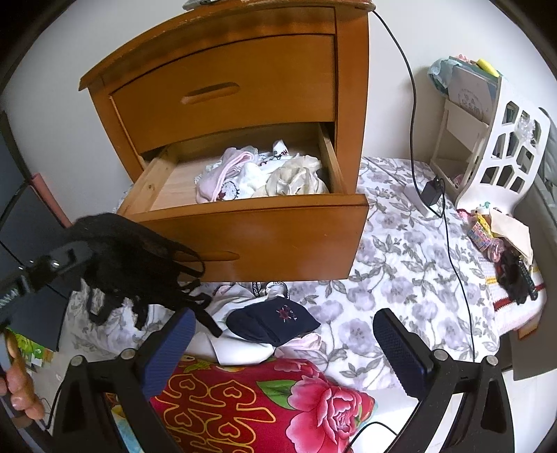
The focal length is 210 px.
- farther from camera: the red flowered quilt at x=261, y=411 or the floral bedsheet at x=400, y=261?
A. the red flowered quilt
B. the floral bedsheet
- B. the floral bedsheet
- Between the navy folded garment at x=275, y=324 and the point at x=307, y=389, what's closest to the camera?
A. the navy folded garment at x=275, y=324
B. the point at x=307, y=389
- B. the point at x=307, y=389
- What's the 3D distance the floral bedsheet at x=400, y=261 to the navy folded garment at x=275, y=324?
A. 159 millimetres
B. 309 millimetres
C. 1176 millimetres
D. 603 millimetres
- B. 309 millimetres
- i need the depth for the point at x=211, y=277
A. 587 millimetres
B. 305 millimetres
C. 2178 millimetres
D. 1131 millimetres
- B. 305 millimetres
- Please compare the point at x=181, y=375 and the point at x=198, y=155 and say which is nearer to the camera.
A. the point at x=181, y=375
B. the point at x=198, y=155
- A. the point at x=181, y=375
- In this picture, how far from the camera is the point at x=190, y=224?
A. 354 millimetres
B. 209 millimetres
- B. 209 millimetres
